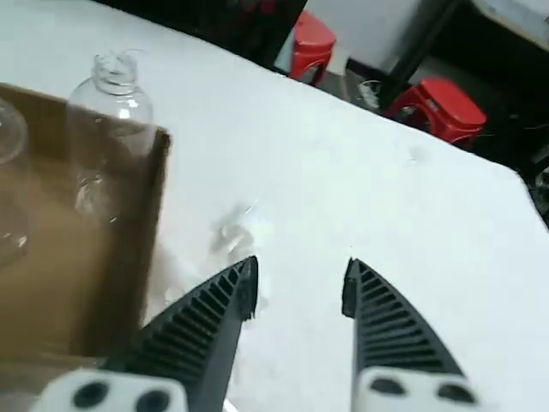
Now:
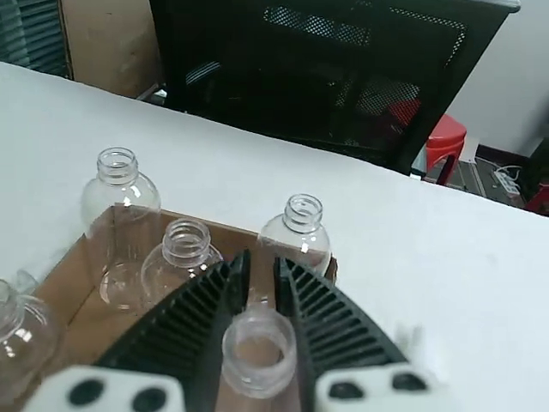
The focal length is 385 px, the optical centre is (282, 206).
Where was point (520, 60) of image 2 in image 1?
out of view
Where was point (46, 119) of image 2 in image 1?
out of view
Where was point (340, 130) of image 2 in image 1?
[200, 14]
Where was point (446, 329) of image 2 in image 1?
[280, 207]
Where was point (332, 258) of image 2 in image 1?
[162, 133]
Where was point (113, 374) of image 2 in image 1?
on the gripper
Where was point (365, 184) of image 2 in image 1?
[219, 72]
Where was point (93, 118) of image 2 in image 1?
out of view
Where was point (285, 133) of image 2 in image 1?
[137, 10]
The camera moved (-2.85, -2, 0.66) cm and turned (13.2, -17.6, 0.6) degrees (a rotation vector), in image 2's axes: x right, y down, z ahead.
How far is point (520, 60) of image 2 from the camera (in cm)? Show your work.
Same point in image 1: out of view, so can't triangulate
Depth by eye ≈ 178.7 cm
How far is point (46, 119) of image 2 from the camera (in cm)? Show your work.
Same point in image 1: out of view, so can't triangulate
Depth by eye ≈ 39.8 cm
